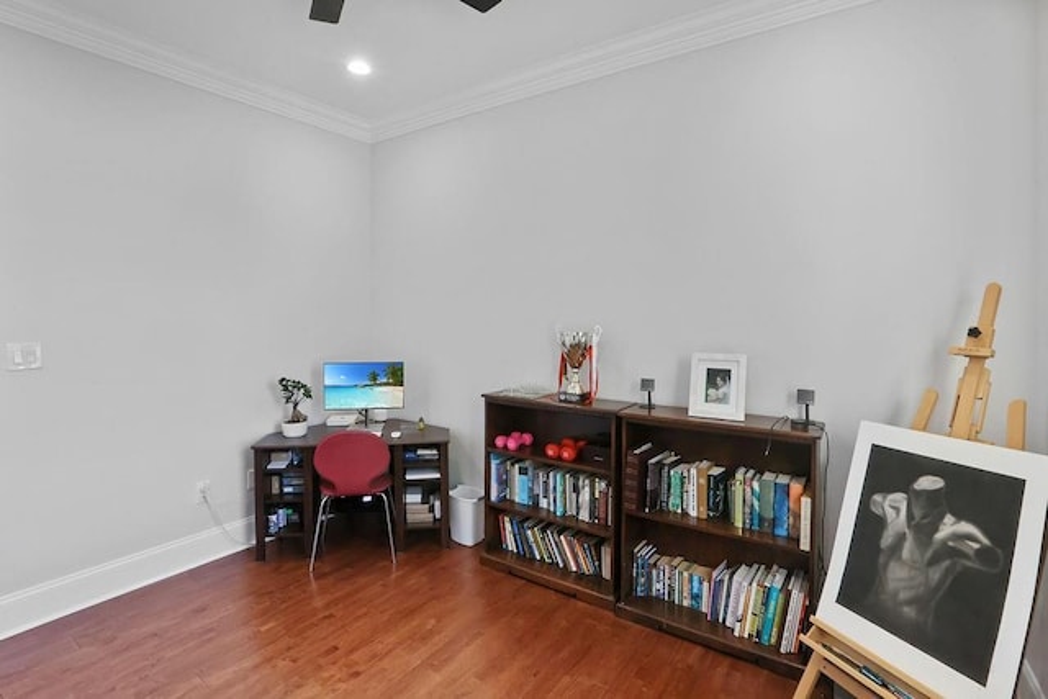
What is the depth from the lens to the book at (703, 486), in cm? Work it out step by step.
Edges: (705, 460), (699, 519)
Real size across the line of sight ≈ 28.0 cm
Apparent size = √((705 - 699)² + (519 - 460)²) = 59 px
Focal length ≈ 540 px
Depth = focal length × real size / apparent size = 540 × 28.0 / 59 = 256.3 cm
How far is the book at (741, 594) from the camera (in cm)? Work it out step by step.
Edges: (754, 564), (735, 634)
Real size across the line of sight ≈ 32.2 cm
Apparent size = √((754 - 735)² + (634 - 564)²) = 73 px
Depth = focal length × real size / apparent size = 540 × 32.2 / 73 = 238.2 cm
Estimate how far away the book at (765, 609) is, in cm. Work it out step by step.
Edges: (774, 565), (761, 643)
Real size across the line of sight ≈ 34.4 cm
Apparent size = √((774 - 761)² + (643 - 565)²) = 79 px
Depth = focal length × real size / apparent size = 540 × 34.4 / 79 = 235.1 cm
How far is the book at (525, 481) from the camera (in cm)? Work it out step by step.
Edges: (524, 461), (524, 505)
Real size across the line of sight ≈ 25.7 cm
Apparent size = 505 - 461 = 44 px
Depth = focal length × real size / apparent size = 540 × 25.7 / 44 = 315.4 cm
